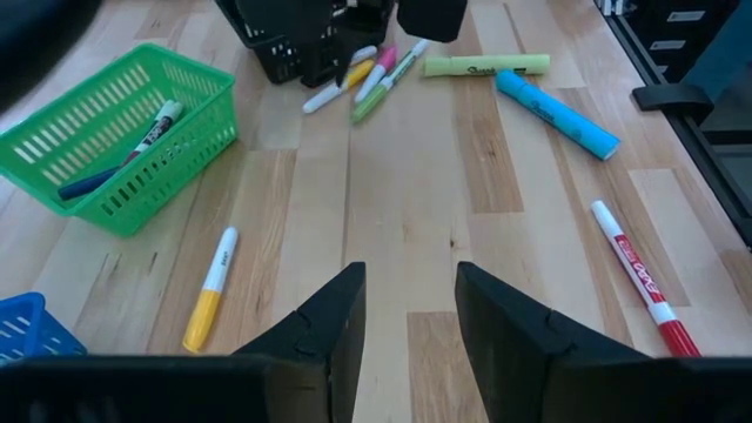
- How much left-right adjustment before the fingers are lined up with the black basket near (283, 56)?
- 4.0in left
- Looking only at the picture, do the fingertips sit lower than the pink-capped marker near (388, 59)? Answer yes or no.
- yes
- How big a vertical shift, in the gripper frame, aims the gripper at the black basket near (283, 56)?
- 2.9in up
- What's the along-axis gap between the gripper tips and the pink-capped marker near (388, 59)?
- 12.0in
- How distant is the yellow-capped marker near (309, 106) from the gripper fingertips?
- 10.8in
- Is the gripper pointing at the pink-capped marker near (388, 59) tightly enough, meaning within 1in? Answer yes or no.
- no
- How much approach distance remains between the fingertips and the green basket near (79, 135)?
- 8.5in
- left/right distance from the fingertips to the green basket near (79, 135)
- 10.2in left
